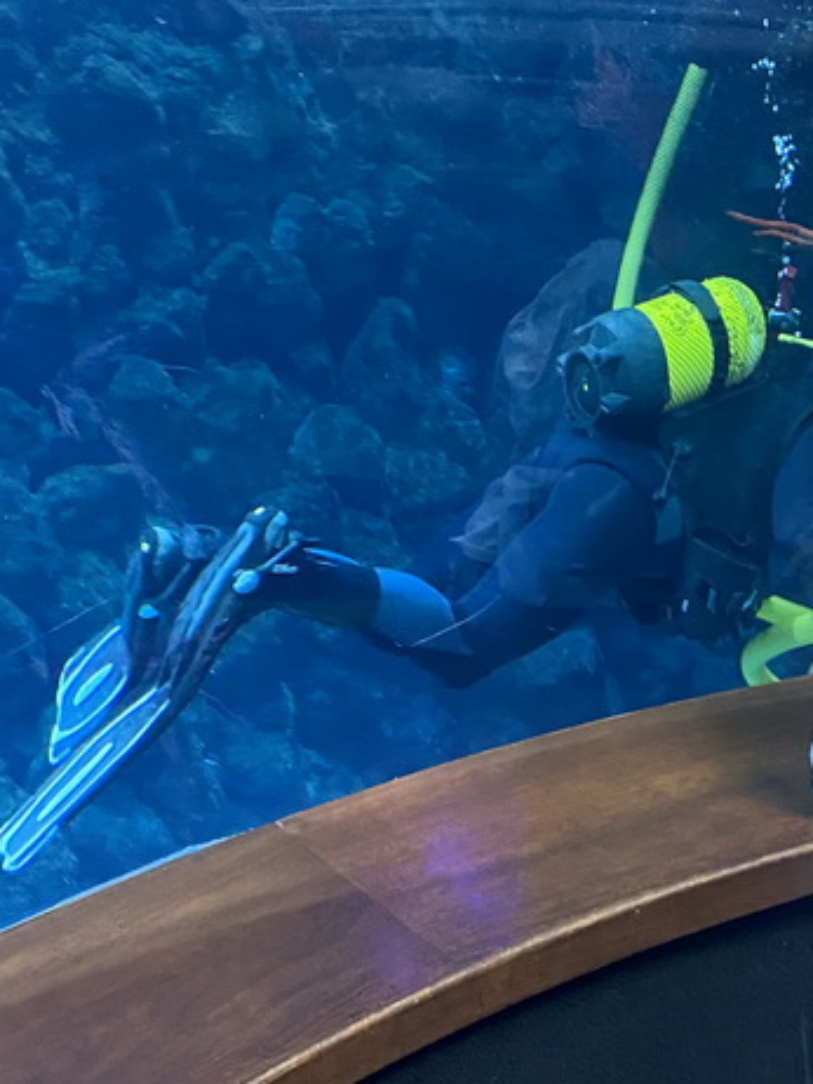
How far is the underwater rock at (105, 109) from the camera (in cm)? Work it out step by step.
Endpoints: (46, 111), (165, 111)
True span ≈ 17.7 cm
Apparent span = 165 - 46 = 119 px
Focal length ≈ 1520 px
Distance = focal length * true span / apparent span = 1520 * 17.7 / 119 = 226.1 cm
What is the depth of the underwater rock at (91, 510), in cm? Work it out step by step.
Endpoints: (37, 506), (148, 507)
True span ≈ 18.4 cm
Apparent span = sqrt((148 - 37)^2 + (507 - 506)^2) = 111 px
Distance = focal length * true span / apparent span = 1520 * 18.4 / 111 = 252.0 cm
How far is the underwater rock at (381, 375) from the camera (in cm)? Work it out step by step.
Endpoints: (386, 297), (385, 436)
True span ≈ 22.5 cm
Apparent span = sqrt((386 - 385)^2 + (436 - 297)^2) = 139 px
Distance = focal length * true span / apparent span = 1520 * 22.5 / 139 = 246.0 cm
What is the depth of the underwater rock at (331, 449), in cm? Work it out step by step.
Endpoints: (343, 404), (343, 501)
True span ≈ 15.9 cm
Apparent span = 501 - 404 = 97 px
Distance = focal length * true span / apparent span = 1520 * 15.9 / 97 = 249.2 cm
